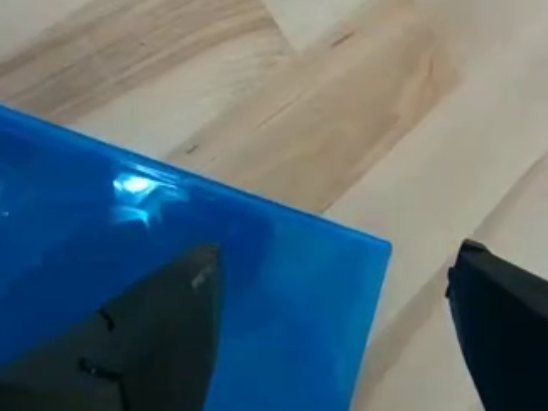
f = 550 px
**What depth does the camera see pixel [66, 133] at? Tell me briefly.**
Estimated at 140 millimeters.

**In this picture, how far from the camera is pixel [263, 233]? Tell me briefly.**
Depth: 164 millimeters.

**Tell me how far it is between pixel [338, 29] and pixel [66, 133]. Tell me briefly.**
It's about 91 millimeters.

**What's the camera's distance to pixel [380, 128]? Tell me briefly.**
I'd say 183 millimeters.

**Depth estimate for pixel [338, 29], please. Tell me briefly.**
Roughly 175 millimeters from the viewpoint.

**Say the depth of pixel [417, 251]. Tell me briefly.**
Close to 192 millimeters.

